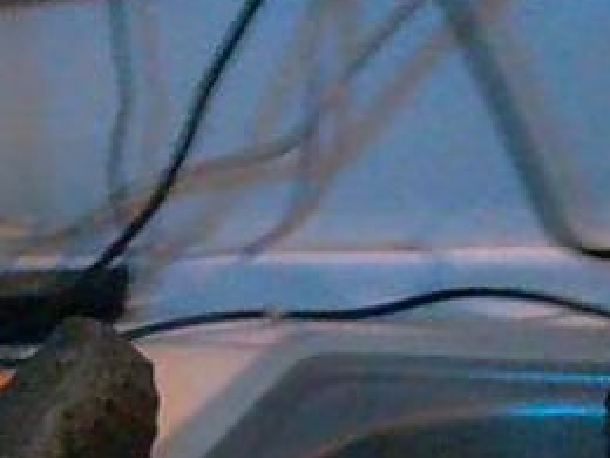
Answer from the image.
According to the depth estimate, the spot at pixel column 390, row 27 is 47.4 centimeters from the camera.
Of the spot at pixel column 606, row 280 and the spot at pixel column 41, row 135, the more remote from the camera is the spot at pixel column 41, row 135.
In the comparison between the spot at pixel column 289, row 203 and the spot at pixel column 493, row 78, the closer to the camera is the spot at pixel column 493, row 78.
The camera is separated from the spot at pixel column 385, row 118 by 50.1 centimeters.
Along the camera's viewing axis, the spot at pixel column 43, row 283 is 57.2 centimeters out.
